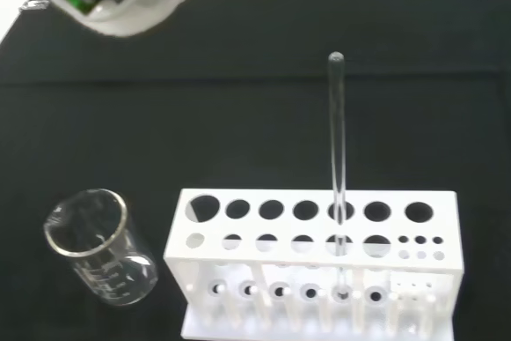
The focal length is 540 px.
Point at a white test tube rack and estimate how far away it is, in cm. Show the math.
Location: (392, 306)
Edge pixels: (171, 271), (461, 274)
Span in pixels = √((461 - 171)² + (274 - 271)²) = 290 px
Actual span ≈ 22.6 cm
Depth = focal length · actual span / span in pixels = 540 · 22.6 / 290 = 42.1 cm
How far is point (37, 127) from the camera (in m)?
0.68
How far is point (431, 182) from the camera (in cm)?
54.5
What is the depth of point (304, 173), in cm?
57.5
